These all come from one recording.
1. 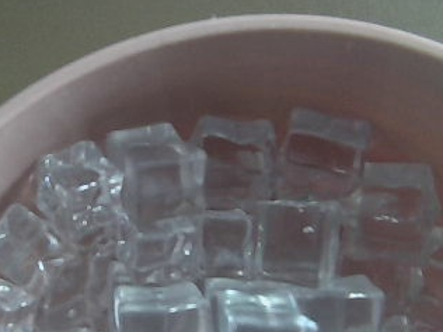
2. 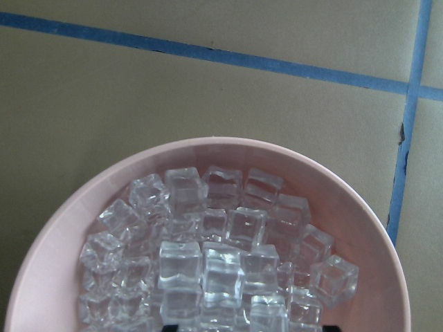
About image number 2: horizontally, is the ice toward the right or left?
right
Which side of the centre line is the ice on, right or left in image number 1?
right
